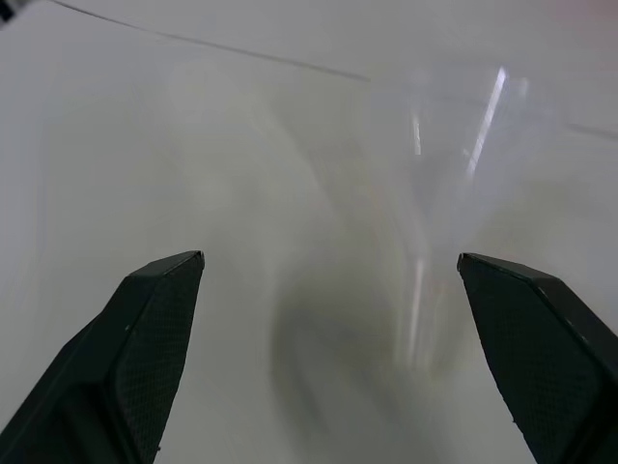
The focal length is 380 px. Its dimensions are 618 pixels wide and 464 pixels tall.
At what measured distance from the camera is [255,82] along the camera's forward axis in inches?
7.75

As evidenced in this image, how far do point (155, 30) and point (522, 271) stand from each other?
251 millimetres

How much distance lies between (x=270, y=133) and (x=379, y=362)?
0.362 ft

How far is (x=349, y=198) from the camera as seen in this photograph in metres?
0.15

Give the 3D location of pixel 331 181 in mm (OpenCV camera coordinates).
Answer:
(11, -22, 154)

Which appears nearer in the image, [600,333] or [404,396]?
[600,333]

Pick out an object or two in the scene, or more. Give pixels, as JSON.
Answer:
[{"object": "small clear funnel", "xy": [454, 193]}]

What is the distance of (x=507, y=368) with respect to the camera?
7.9 centimetres

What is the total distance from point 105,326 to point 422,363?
0.283ft

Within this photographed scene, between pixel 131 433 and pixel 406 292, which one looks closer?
pixel 131 433

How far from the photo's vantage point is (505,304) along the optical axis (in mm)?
80

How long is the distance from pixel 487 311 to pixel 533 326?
1.7 centimetres

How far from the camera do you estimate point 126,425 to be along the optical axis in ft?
0.20

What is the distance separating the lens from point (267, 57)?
20.9 centimetres

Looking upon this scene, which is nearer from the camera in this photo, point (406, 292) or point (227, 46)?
point (406, 292)

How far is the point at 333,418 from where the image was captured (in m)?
0.10

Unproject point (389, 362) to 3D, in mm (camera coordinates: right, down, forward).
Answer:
(25, 38, 113)

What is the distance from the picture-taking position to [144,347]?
6.5 cm
